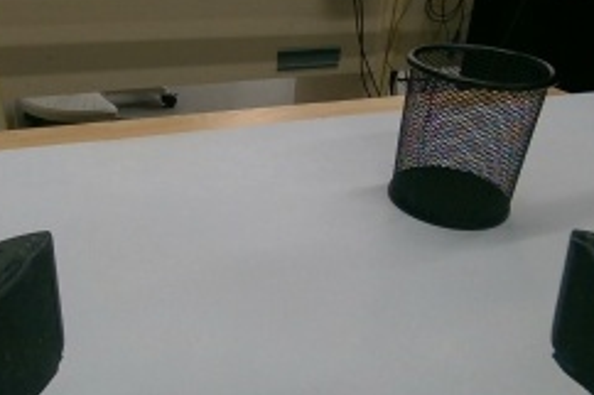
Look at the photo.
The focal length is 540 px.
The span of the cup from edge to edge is 3.0 inches.
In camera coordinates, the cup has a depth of 11.8 inches.
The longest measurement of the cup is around 4.9 inches.
